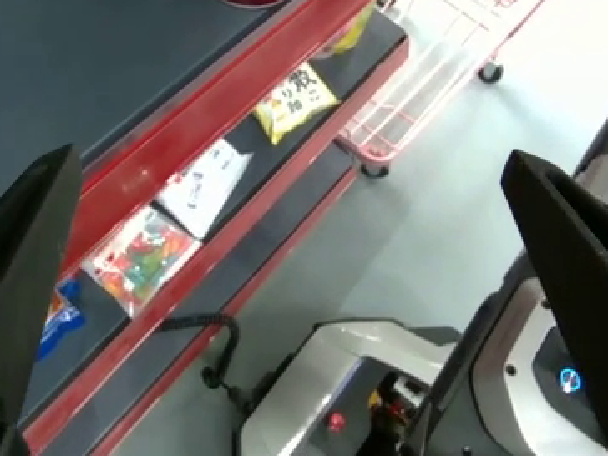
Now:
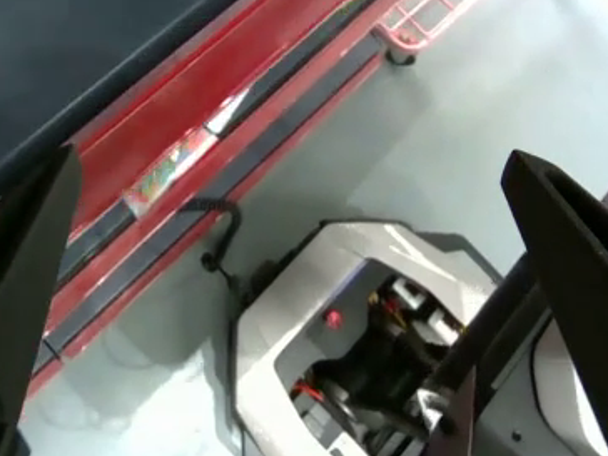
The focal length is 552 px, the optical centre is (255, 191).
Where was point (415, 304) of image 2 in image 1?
[417, 402]
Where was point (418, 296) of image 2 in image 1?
[420, 394]
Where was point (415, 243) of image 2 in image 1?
[408, 338]
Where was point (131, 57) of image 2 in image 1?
[104, 136]
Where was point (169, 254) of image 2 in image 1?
[169, 374]
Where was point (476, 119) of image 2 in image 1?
[455, 219]
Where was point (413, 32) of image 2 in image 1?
[382, 146]
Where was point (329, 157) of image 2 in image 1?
[319, 266]
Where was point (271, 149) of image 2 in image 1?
[262, 261]
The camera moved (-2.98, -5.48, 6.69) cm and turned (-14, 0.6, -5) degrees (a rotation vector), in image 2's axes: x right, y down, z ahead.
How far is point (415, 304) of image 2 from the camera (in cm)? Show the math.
Same point in image 1: (417, 402)
Lens distortion: small
Corrected for the turn = (417, 402) rotated by (14, -0.6, 5) degrees = (389, 270)
Parallax in y = 270 - 304 = -34 px
Pixels from centre = 270 - 191 = 79 px
Depth = (focal length * move down - pixels from centre * move ahead) / parallax = (552 * (-5.48) - 79 * 6.69) / (-34) = (-3024.96 - 528.51) / (-34) = -3553.47 / (-34) = 104.5 cm
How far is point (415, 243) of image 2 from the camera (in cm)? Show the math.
Same point in image 1: (408, 338)
Lens distortion: small
Corrected for the turn = (408, 338) rotated by (14, -0.6, 5) degrees = (389, 212)
Parallax in y = 212 - 243 = -31 px
Pixels from centre = 212 - 191 = 21 px
Depth = (focal length * move down - pixels from centre * move ahead) / parallax = (552 * (-5.48) - 21 * 6.69) / (-31) = (-3024.96 - 140.49) / (-31) = -3165.45 / (-31) = 102.1 cm
